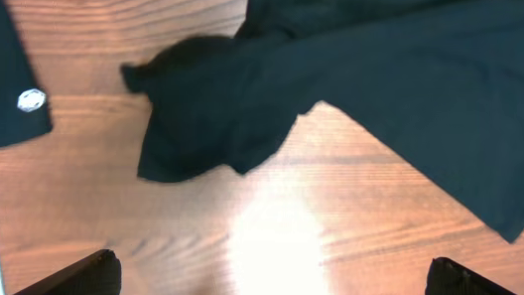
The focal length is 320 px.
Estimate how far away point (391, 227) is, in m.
0.398
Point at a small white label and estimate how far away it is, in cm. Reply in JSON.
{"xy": [31, 100], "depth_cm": 30.1}
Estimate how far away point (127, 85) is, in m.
0.320
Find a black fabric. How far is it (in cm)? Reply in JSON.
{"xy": [448, 56], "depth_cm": 34.7}
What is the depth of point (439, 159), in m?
0.379
